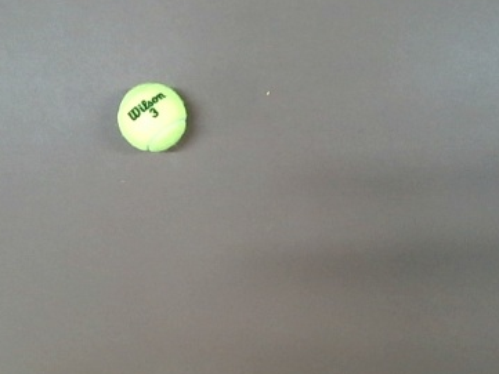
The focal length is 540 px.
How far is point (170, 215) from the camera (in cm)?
59.5
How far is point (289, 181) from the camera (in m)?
0.585
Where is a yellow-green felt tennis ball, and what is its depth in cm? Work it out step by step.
Location: (151, 116)
Opposite edges: (152, 83), (152, 151)
Size in pixels = 151 - 83 = 68 px
Actual size ≈ 6.6 cm
Depth = focal length · actual size / size in pixels = 540 · 6.6 / 68 = 52.4 cm
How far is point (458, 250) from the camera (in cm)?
59.5
